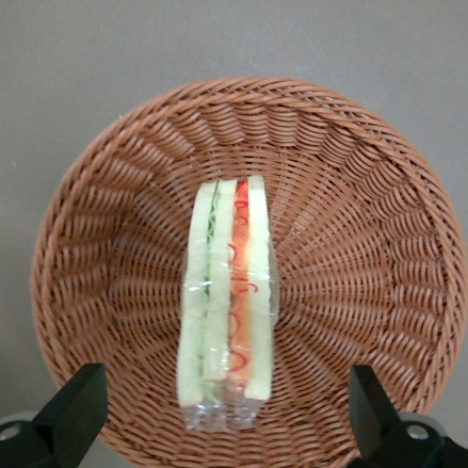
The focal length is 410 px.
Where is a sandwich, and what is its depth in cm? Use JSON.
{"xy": [227, 303], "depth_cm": 23.1}
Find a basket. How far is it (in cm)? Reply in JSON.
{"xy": [366, 223], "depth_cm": 31.2}
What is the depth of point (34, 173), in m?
0.313
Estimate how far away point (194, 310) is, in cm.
22.9
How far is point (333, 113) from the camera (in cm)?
25.4
